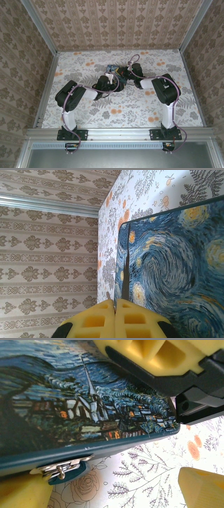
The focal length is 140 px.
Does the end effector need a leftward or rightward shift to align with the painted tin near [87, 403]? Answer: Left.
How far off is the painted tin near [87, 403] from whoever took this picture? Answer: The painted tin near [87, 403] sits about 58 millimetres away.
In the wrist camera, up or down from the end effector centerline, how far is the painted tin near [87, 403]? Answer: 55 millimetres up in the wrist view.
